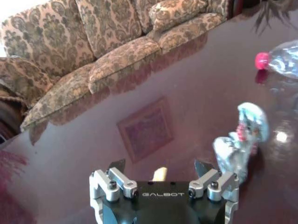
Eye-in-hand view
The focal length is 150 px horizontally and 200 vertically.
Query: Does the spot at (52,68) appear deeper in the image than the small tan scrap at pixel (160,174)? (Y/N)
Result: Y
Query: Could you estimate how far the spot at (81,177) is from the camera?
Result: 0.365 m
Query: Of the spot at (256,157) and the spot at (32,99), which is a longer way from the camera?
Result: The spot at (32,99)
